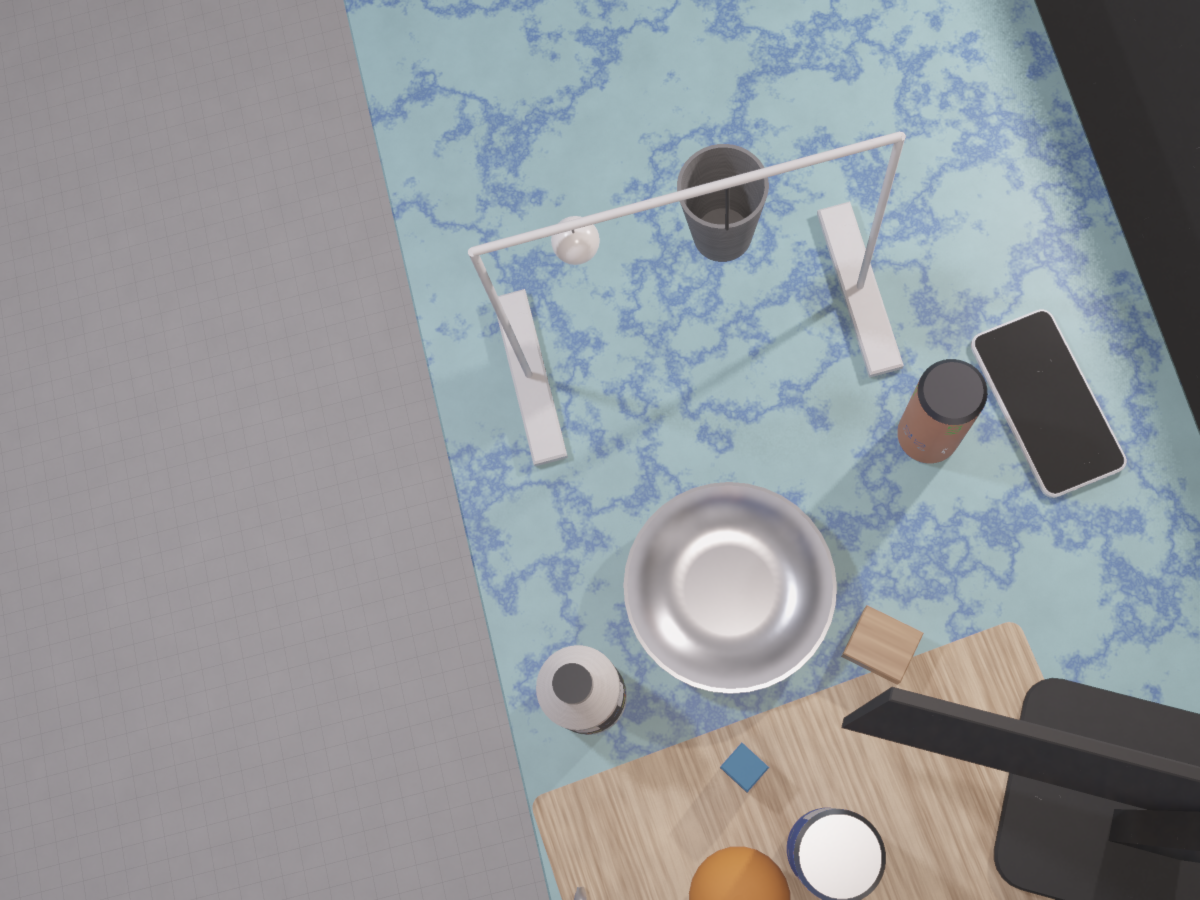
- In the real world, how wide is the block at [882, 644]? Give it in inches. Digits only.
= 2.0
- In the real world, how wide is the bowl? Give it in inches. Digits only.
= 6.8
